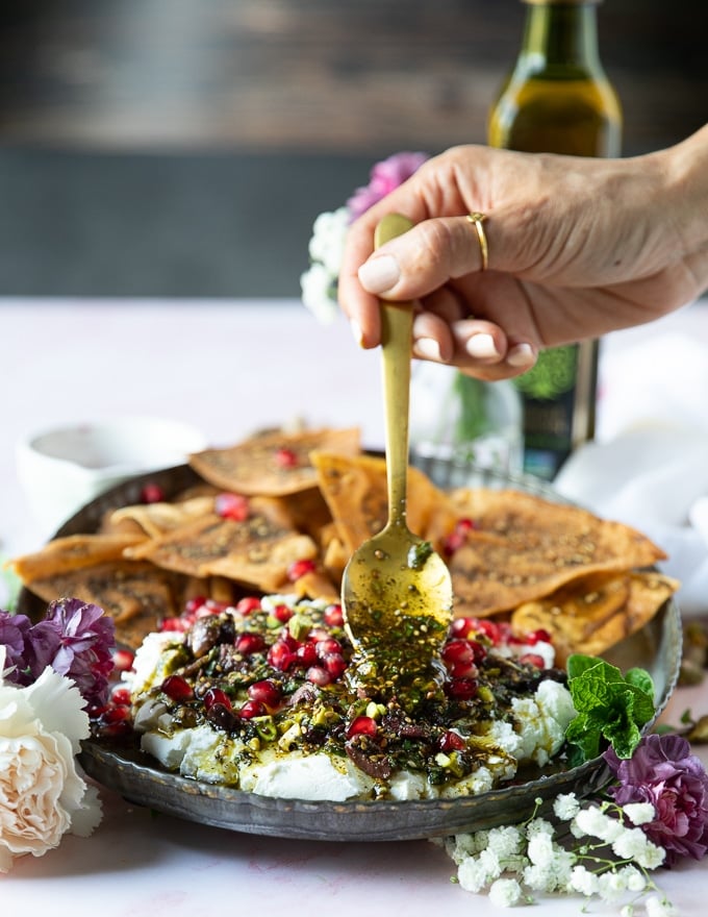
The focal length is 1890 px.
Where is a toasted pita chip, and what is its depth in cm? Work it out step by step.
Pixel: (534, 548)
Edge pixels: (451, 559), (659, 548)
Size in the image = sqrt((659 - 451)**2 + (559 - 548)**2) = 208 px
True size ~ 10.1 cm
Distance from the camera = focal length * true size / size in the image = 1890 * 10.1 / 208 = 91.8 cm
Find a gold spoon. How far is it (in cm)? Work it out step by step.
Pixel: (396, 555)
Edge pixels: (392, 214), (400, 697)
Size in the image = sqrt((400 - 392)**2 + (697 - 214)**2) = 483 px
True size ~ 20.4 cm
Distance from the camera = focal length * true size / size in the image = 1890 * 20.4 / 483 = 79.8 cm
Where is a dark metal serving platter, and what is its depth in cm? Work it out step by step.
Pixel: (356, 812)
Edge pixels: (85, 744), (658, 713)
Size in the image = sqrt((658 - 85)**2 + (744 - 713)**2) = 574 px
True size ~ 21.0 cm
Distance from the camera = focal length * true size / size in the image = 1890 * 21.0 / 574 = 69.1 cm
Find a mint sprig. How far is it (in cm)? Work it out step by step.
Pixel: (606, 707)
Edge pixels: (596, 757), (608, 663)
Size in the image = sqrt((608 - 596)**2 + (757 - 663)**2) = 95 px
True size ~ 3.6 cm
Distance from the camera = focal length * true size / size in the image = 1890 * 3.6 / 95 = 71.6 cm
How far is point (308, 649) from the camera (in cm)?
74.9
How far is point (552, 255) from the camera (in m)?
0.920
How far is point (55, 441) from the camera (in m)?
1.065
